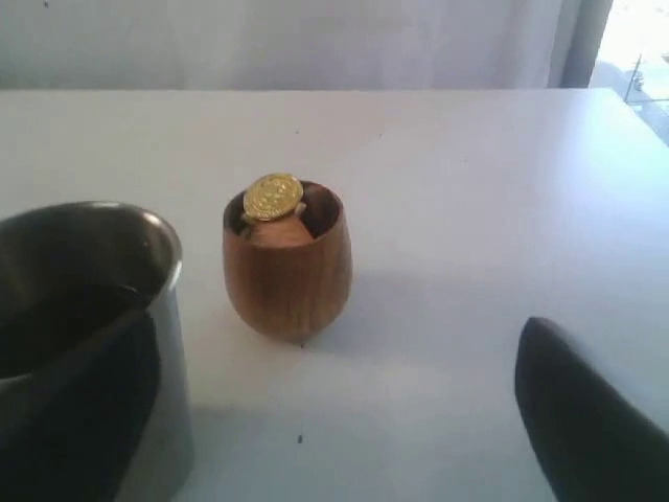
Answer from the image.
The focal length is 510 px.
[request] If y counts upward from the bottom of the image, does min(y of the shiny embossed gold disc, y of the wooden cup) equal the y of the shiny embossed gold disc? Format: JSON
[reply] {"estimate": "no"}
[request] If a loop walks image rows from top to bottom, which of the shiny embossed gold disc or the wooden cup does it hit first? Format: JSON
[reply] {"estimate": "the shiny embossed gold disc"}
